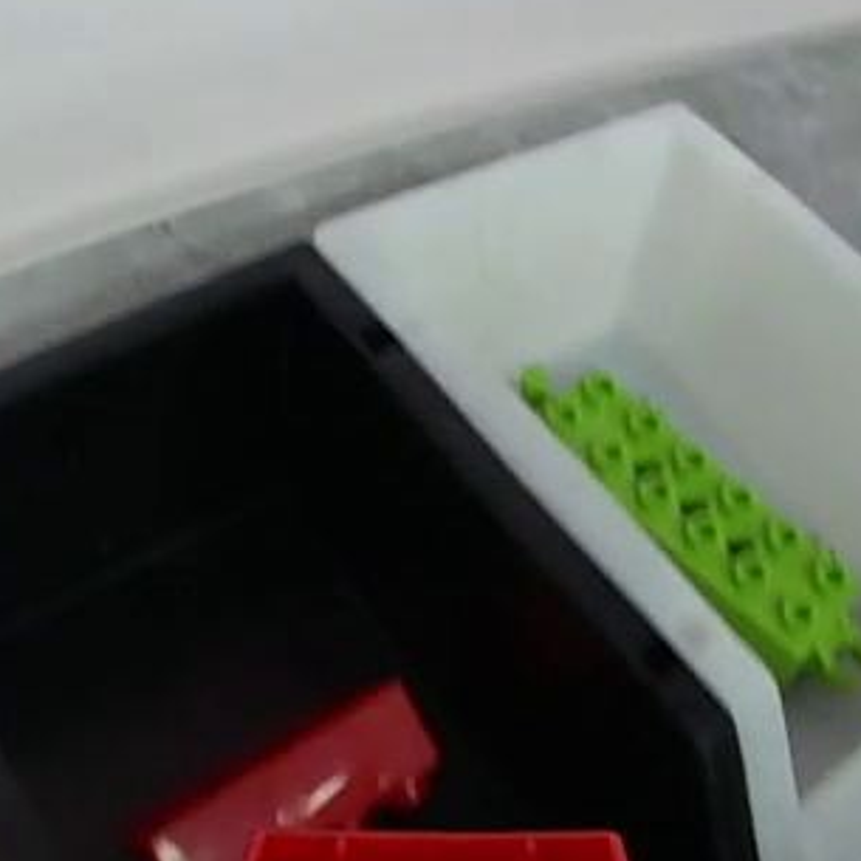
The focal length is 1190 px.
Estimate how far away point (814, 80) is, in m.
0.477
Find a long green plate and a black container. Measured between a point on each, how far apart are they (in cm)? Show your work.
Long green plate: at (701, 518), depth: about 29.8 cm
Black container: at (184, 537), depth: about 29.5 cm
Gap across the image: about 13.1 cm
Depth gap = 29.8 - 29.5 = 0.3 cm
Straight-line distance = sqrt(gap across the image^2 + depth gap^2) = sqrt(13.1^2 + 0.3^2) = 13.1 cm
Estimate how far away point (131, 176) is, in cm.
39.0
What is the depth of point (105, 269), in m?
0.358
